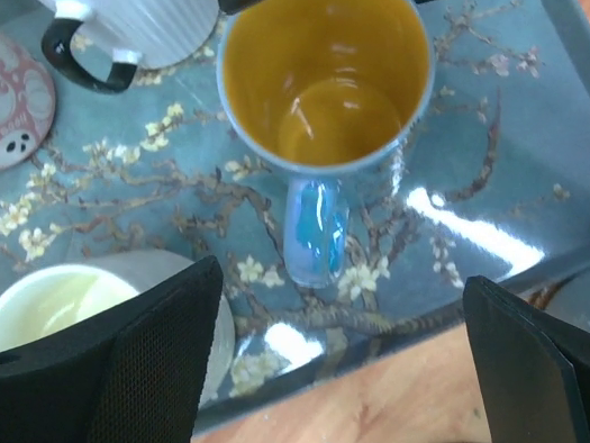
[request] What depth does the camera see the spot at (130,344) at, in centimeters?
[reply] About 9.2 centimeters from the camera.
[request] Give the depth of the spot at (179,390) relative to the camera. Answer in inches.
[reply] It's roughly 4.6 inches from the lens.
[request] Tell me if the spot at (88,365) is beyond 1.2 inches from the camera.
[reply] yes
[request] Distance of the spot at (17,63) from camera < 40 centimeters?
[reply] yes
